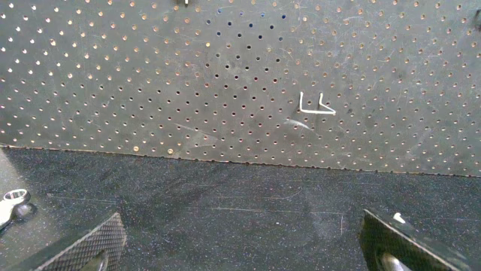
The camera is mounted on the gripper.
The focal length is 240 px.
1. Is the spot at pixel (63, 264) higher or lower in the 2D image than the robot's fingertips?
The spot at pixel (63, 264) is lower in the 2D image.
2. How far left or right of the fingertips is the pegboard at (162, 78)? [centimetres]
Roughly 11.4 cm to the left.
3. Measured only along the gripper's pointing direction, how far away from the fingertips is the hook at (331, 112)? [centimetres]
Roughly 25.2 cm.
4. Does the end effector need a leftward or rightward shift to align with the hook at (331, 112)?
right
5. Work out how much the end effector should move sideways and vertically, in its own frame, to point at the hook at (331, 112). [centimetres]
Move the gripper 11.7 cm to the right and 4.6 cm down.
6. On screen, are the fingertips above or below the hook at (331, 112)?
In the picture, the fingertips are below the hook at (331, 112).
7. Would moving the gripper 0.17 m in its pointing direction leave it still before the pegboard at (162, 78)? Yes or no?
Yes
